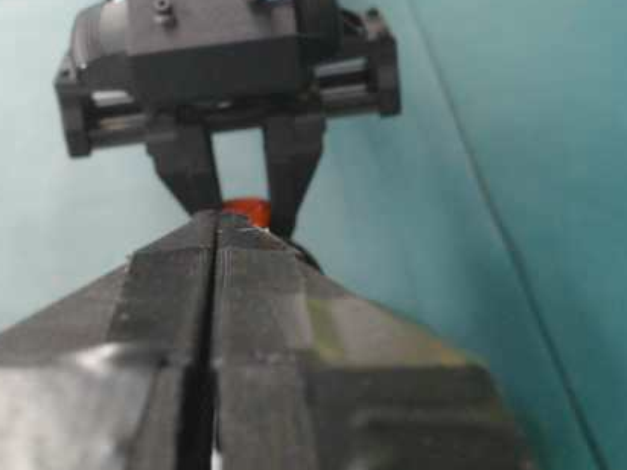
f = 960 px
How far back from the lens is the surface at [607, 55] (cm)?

about 64.8 cm

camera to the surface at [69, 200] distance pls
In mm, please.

about 562 mm

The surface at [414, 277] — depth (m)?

about 0.497 m

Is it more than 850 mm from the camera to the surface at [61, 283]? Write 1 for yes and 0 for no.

0

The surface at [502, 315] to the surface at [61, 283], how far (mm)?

about 231 mm

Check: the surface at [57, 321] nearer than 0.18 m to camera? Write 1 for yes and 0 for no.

1

